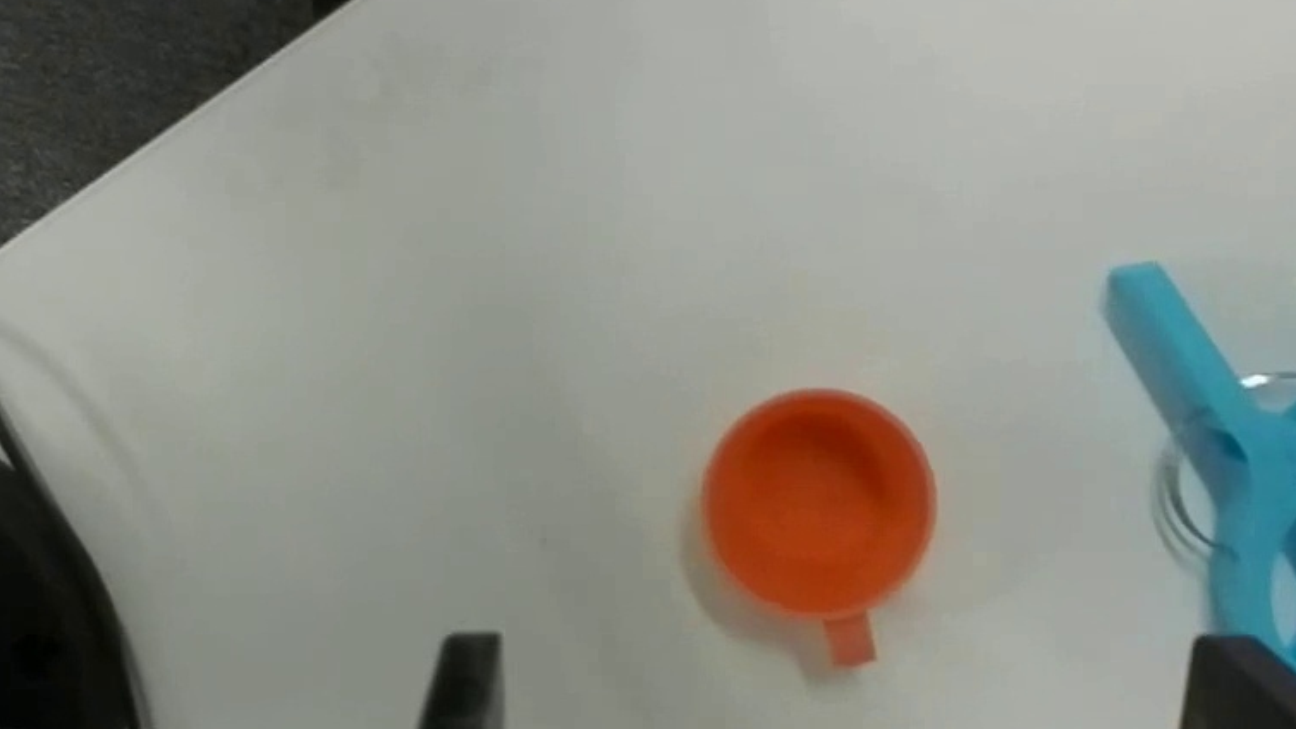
Quick one: depth of the cup?
[A] 34.4 cm
[B] 51.3 cm
[C] 76.4 cm
A
What's the actual width across the cup?
[A] 6.1 cm
[B] 20.6 cm
[C] 11.2 cm
A
